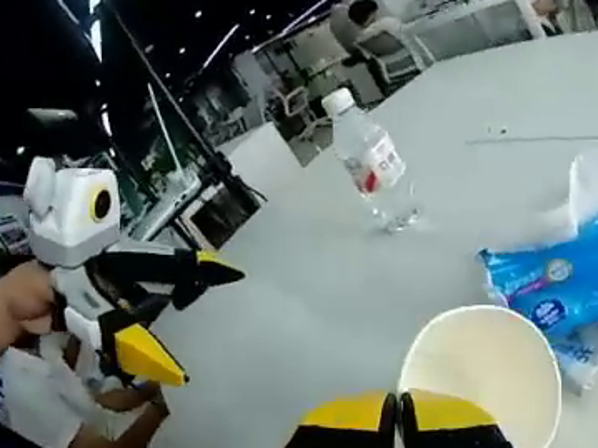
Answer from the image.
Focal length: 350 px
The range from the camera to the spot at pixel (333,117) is 0.375 meters.
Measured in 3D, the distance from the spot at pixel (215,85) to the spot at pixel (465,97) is 5.463 meters.
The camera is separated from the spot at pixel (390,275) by 0.376 meters.
